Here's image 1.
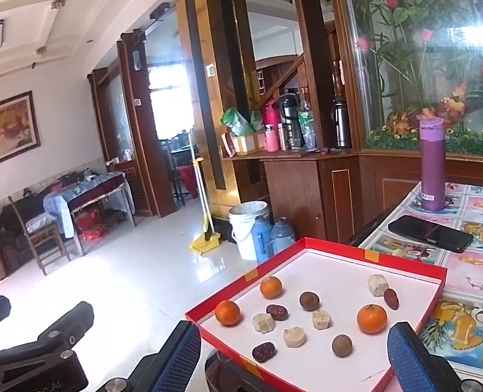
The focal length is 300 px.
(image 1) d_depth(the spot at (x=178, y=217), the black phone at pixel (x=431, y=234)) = 3.25 m
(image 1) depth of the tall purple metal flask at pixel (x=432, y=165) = 0.60 m
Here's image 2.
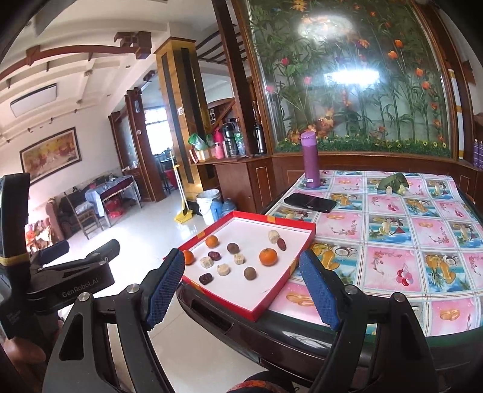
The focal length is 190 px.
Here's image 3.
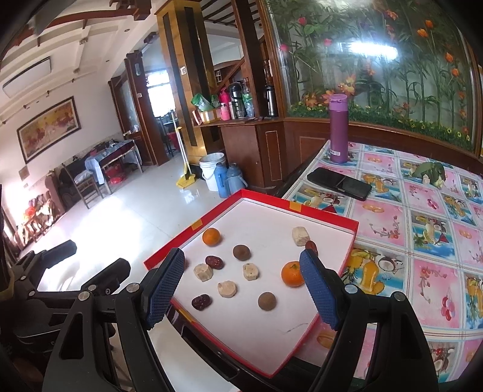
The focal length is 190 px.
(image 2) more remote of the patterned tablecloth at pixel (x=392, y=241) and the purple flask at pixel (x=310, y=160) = the purple flask
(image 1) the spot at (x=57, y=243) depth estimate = 3.16 m
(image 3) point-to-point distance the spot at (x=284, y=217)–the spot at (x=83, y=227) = 2.98 m
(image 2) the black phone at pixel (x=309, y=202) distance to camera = 0.58 m
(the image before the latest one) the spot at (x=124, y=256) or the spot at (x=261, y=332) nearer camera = the spot at (x=261, y=332)
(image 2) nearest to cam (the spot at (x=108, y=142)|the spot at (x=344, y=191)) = the spot at (x=344, y=191)
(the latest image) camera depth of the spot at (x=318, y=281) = 0.09 m
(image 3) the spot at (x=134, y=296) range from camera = 0.07 m
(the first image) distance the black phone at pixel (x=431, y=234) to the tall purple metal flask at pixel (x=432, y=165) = 0.20 m
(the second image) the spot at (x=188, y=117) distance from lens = 2.10 m
